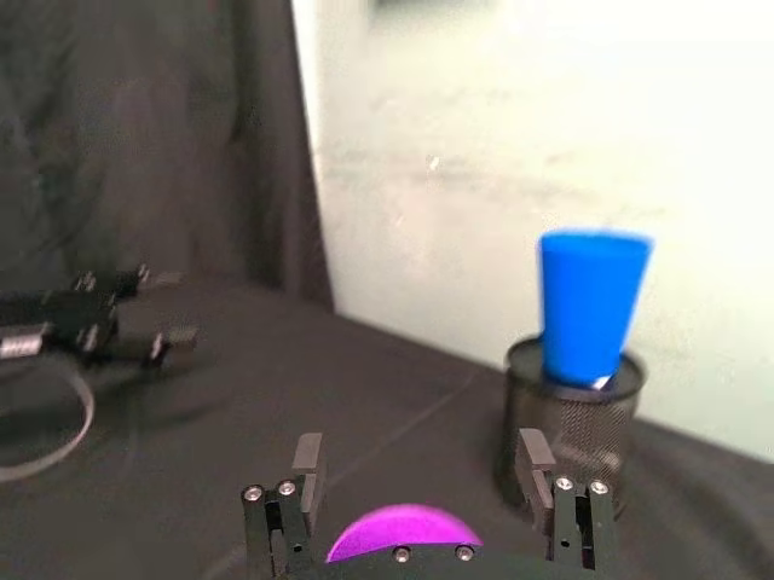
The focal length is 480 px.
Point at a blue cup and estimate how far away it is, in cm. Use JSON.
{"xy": [593, 268], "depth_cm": 25.5}
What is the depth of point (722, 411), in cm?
60.6
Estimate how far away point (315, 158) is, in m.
1.036
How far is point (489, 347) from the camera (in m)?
0.846
